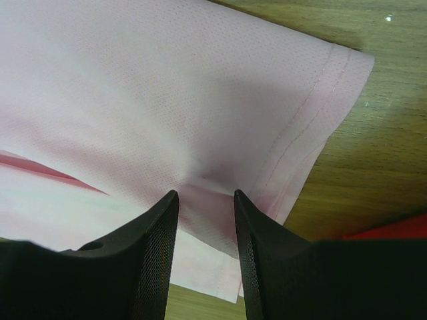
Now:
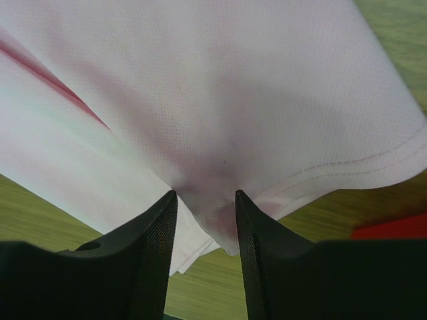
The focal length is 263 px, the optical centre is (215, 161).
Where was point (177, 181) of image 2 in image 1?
hidden
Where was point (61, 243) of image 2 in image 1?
hidden
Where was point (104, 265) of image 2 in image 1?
on the gripper
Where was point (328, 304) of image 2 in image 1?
on the gripper
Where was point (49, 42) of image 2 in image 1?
[25, 124]
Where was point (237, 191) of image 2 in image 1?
on the gripper
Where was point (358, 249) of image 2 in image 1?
on the gripper
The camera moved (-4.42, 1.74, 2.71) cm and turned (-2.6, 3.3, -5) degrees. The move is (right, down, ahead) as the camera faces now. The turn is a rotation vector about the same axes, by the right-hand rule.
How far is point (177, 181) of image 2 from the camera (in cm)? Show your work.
Same point in image 1: hidden, so can't triangulate
Depth ≈ 15.9 cm
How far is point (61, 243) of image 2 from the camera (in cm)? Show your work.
Same point in image 1: hidden, so can't triangulate
Depth ≈ 25.6 cm
